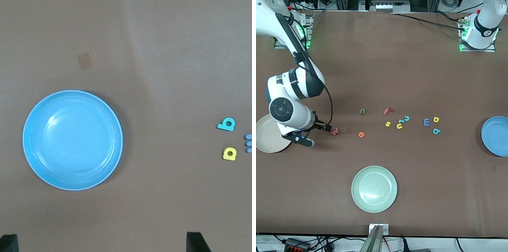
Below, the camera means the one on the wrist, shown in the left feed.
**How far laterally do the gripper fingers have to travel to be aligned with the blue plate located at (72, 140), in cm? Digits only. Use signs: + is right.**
-8.9

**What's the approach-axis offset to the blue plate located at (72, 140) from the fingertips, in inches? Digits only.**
16.2

